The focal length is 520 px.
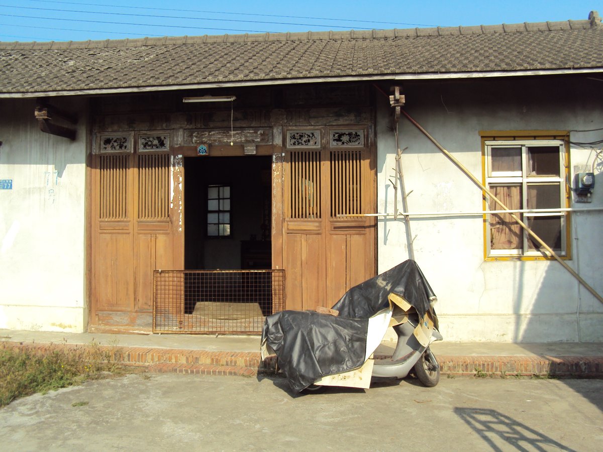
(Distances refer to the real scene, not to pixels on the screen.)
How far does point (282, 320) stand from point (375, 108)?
164 inches

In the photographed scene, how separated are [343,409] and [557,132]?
5673mm

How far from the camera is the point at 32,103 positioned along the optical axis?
9383 mm

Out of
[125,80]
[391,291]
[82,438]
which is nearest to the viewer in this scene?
[82,438]

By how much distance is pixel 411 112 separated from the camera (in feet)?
27.6

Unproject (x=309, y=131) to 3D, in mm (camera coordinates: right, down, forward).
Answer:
(132, -1602, 8773)

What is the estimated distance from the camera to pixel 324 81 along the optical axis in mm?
7699

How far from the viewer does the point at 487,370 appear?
692 cm

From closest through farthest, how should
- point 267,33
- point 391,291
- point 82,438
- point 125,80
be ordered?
point 82,438
point 391,291
point 125,80
point 267,33

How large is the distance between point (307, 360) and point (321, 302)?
275 cm

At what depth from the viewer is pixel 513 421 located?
5312mm

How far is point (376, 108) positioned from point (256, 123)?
2.05 m

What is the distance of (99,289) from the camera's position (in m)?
9.19

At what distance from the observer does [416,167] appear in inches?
330

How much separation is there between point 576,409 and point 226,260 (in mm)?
9932

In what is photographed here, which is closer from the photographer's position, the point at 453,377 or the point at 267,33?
the point at 453,377

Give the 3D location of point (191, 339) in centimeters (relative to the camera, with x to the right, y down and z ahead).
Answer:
(-180, 186, 841)

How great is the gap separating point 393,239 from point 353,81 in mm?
2581

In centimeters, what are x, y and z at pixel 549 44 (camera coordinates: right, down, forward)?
(426, -312, 886)

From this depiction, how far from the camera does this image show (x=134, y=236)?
914 centimetres

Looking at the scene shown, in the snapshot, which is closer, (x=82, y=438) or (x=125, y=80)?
(x=82, y=438)

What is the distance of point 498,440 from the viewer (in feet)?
15.7
